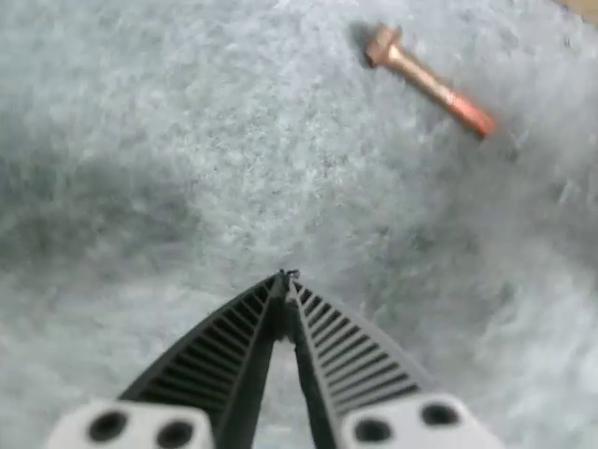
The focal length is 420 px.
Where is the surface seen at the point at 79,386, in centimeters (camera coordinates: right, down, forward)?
(-7.5, 5.6, 14.5)

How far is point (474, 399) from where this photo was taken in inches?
7.56

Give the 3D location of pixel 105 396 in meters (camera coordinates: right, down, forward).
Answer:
(-0.067, 0.060, 0.146)

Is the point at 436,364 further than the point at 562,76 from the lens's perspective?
No

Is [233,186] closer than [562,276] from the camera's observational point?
Yes

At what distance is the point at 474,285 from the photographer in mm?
200

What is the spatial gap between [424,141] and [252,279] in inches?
4.17

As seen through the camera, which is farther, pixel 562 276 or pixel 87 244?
pixel 562 276

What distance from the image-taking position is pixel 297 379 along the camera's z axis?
167 millimetres

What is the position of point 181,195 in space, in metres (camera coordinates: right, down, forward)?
(-0.046, -0.011, 0.165)

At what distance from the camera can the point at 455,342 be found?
0.632ft

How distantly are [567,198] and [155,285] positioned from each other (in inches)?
8.30

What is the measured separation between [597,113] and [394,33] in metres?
0.139

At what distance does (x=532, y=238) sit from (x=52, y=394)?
21.9 centimetres

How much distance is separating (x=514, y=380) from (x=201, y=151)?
177mm

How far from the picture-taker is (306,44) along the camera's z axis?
19.3 centimetres

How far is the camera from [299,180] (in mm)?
181

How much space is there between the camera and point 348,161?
190mm

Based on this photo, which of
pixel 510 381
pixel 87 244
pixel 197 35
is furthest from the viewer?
pixel 510 381

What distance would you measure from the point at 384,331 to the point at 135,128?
0.432 feet

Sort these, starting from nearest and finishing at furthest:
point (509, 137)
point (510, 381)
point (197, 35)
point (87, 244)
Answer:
point (87, 244), point (197, 35), point (510, 381), point (509, 137)

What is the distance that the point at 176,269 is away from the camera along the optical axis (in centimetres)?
16.0

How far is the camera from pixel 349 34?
0.657ft
